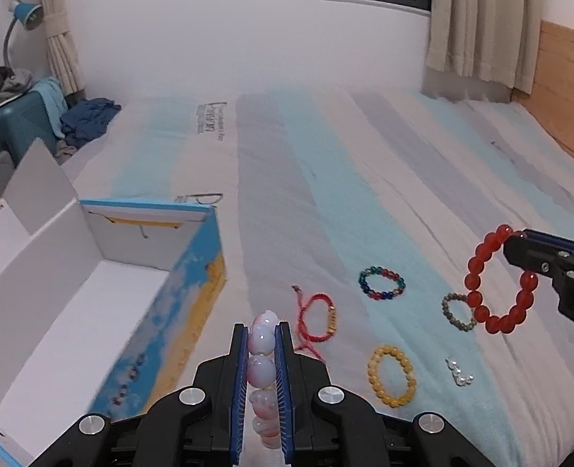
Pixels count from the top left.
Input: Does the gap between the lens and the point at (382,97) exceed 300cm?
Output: Nope
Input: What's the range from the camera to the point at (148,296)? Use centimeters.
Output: 40.8cm
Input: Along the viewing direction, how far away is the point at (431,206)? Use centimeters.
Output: 63.3cm
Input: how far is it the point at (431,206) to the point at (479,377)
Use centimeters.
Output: 39.5cm
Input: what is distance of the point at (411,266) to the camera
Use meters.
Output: 0.475m
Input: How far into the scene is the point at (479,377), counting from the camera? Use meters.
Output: 0.319m
